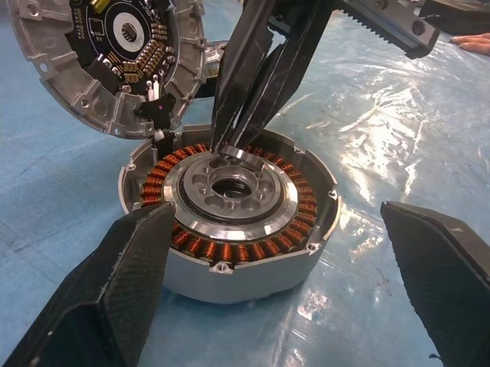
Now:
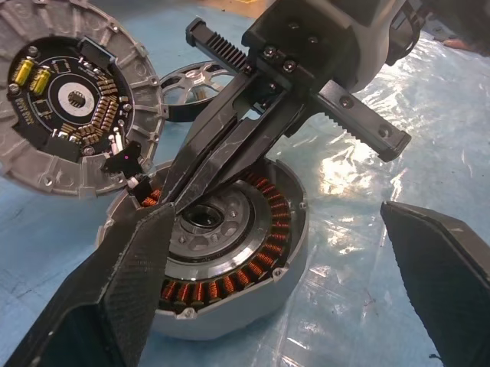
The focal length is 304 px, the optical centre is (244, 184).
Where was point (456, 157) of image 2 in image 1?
[472, 151]
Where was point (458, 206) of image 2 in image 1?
[474, 197]
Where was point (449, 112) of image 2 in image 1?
[465, 109]
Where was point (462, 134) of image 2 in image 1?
[478, 131]
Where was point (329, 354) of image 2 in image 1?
[340, 330]
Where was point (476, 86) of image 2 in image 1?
out of view
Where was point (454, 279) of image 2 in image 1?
on the gripper
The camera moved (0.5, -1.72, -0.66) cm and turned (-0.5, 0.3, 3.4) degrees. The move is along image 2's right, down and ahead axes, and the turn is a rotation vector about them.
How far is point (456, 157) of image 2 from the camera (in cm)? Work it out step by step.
In image 1: (472, 151)
Lens distortion: small
With the camera's turn undone = (472, 151) rotated by (0.5, -0.3, -3.4) degrees = (467, 135)
Shift in y = 135 − 157 = -22 px
Pixels from centre = 135 − 184 = -49 px
Depth = (focal length × move down − pixels from centre × move ahead) ÷ shift = (304 × (-1.72) − (-49) × (-0.66)) ÷ (-22) = (-522.88 − 32.34) ÷ (-22) = -555.22 ÷ (-22) = 25.2 cm
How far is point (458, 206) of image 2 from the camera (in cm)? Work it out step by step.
In image 1: (474, 197)
Lens distortion: small
With the camera's turn undone = (474, 197) rotated by (0.5, -0.3, -3.4) degrees = (472, 181)
Shift in y = 181 − 206 = -25 px
Pixels from centre = 181 − 184 = -3 px
Depth = (focal length × move down − pixels from centre × move ahead) ÷ shift = (304 × (-1.72) − (-3) × (-0.66)) ÷ (-25) = (-522.88 − 1.98) ÷ (-25) = -524.86 ÷ (-25) = 21.0 cm
